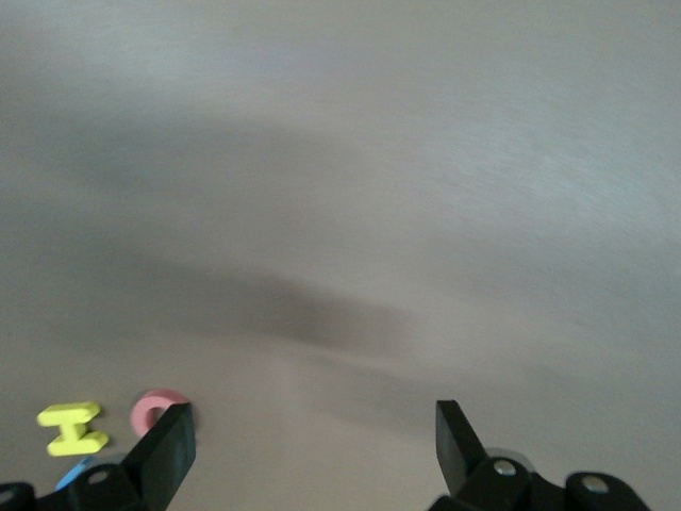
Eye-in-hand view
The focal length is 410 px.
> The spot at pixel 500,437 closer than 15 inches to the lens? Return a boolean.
True
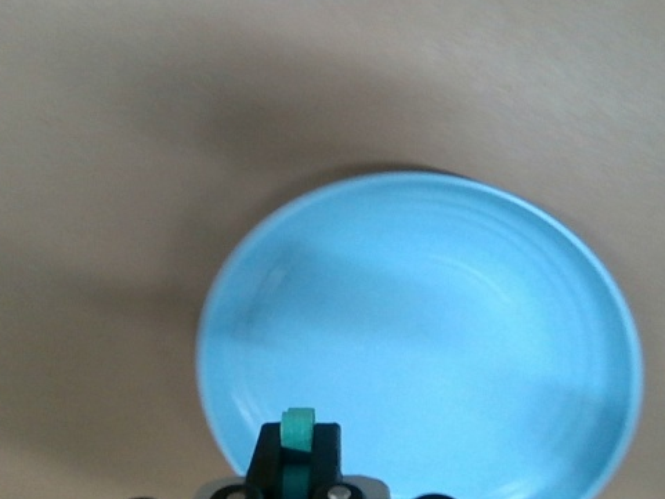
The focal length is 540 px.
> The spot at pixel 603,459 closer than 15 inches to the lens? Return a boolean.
True
